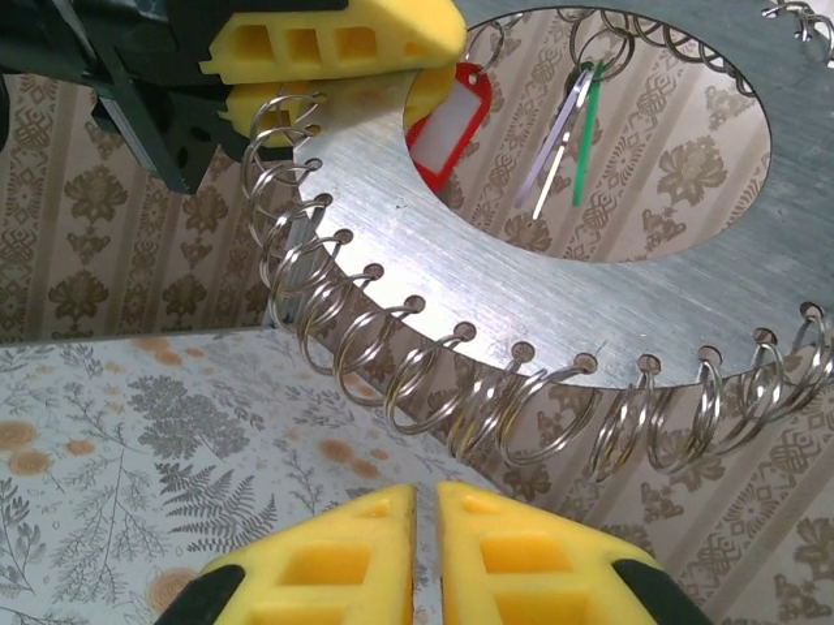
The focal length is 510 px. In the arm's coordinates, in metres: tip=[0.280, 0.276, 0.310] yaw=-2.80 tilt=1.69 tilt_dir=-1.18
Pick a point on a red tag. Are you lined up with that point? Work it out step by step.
Red tag: at (443, 125)
Going straight down, the gripper lands: below the picture
Error right in the picture ≈ -0.018 m
Error up in the picture ≈ 0.092 m
Picture right, in the arm's axes = (cos(yaw), sin(yaw)) = (cos(-2.80), sin(-2.80)) = (-0.942, -0.335)
Picture up, in the arm's axes = (-sin(yaw), cos(yaw)) = (0.335, -0.942)
Move = error right × picture right + error up × picture up = -0.018 × (-0.942, -0.335) + 0.092 × (0.335, -0.942) = (0.048, -0.081) m
Goal = tip + move = (0.280, 0.276) + (0.048, -0.081) = (0.328, 0.195) m
Length of the move = √(0.048² + (-0.081)²) = 0.094 m
Lined up (within 0.02 m)? 0.094 ≥ 0.02, so no
